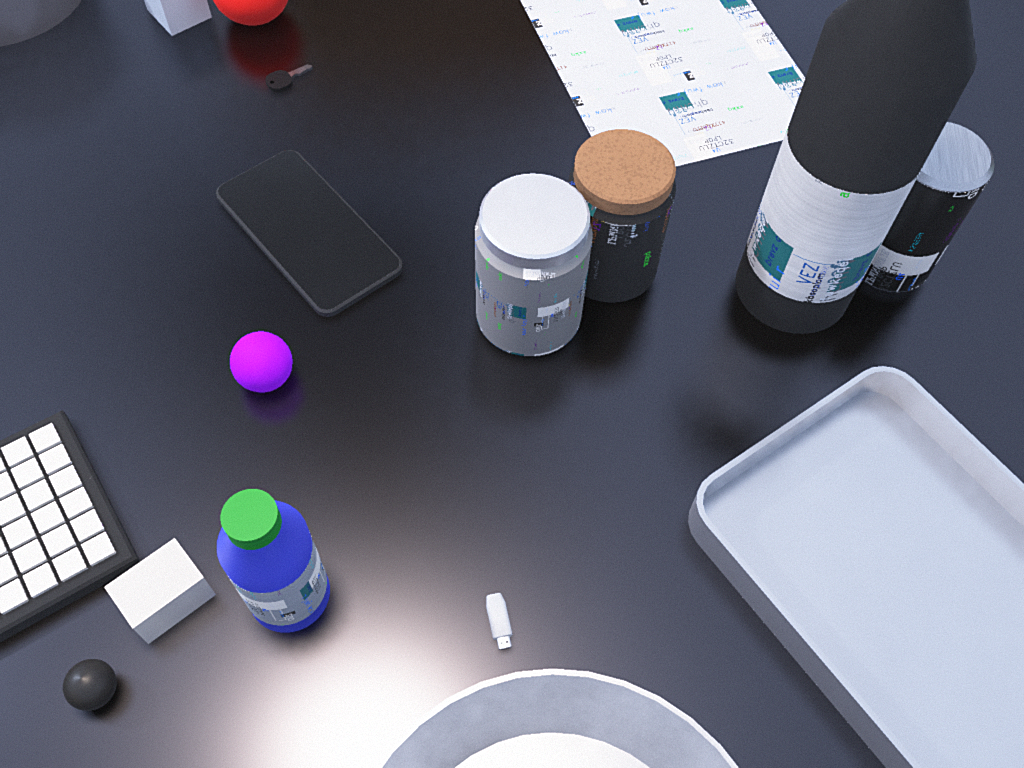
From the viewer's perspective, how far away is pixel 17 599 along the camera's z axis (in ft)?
2.001

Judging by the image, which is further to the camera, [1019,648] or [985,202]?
[985,202]

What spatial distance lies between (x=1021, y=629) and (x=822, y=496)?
145 millimetres

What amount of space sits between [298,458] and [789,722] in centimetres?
36.1

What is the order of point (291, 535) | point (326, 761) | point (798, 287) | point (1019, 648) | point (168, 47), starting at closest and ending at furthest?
point (291, 535) → point (326, 761) → point (1019, 648) → point (798, 287) → point (168, 47)

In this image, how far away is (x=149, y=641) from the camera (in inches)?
24.14

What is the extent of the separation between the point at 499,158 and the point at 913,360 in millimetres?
367

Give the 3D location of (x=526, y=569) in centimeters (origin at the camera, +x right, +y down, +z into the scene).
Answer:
(0.9, 12.1, 64.5)

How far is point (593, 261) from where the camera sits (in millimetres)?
714

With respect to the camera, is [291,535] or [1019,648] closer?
[291,535]

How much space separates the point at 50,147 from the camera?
82.7 cm

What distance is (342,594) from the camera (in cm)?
63.4

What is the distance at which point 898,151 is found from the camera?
581mm

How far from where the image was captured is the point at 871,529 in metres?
0.661

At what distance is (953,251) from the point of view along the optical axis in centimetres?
79.0

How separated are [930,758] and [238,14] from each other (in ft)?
2.601

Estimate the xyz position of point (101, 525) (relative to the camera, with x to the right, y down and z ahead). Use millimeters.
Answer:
(-265, 91, 636)

